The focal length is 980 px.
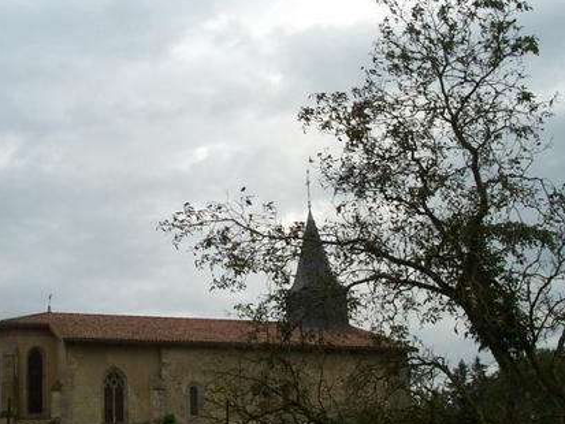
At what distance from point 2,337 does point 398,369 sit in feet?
65.5

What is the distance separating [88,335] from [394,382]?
17088mm

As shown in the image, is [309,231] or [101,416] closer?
[309,231]

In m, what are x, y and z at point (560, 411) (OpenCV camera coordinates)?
(6.29, 4.52, 22.63)

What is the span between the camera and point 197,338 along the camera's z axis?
37664 millimetres

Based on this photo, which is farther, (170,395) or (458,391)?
(170,395)

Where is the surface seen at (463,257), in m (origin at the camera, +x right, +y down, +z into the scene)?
(4.02, 1.03, 22.20)

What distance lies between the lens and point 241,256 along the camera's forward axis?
886 inches

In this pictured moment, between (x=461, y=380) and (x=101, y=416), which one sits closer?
(x=461, y=380)

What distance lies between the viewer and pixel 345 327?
75.8 feet

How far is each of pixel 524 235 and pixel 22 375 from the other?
21.5 meters

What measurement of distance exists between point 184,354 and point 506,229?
1852cm

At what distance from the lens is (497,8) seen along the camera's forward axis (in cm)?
2308

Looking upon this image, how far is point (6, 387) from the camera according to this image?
3593 centimetres

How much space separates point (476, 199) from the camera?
893 inches

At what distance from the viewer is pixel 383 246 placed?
22.6 metres

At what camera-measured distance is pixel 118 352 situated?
37047mm

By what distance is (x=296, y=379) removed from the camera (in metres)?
21.7

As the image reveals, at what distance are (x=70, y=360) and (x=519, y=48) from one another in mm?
20887

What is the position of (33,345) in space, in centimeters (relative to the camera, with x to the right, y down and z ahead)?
(-950, 509, 3684)

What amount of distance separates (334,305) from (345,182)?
2.89 metres
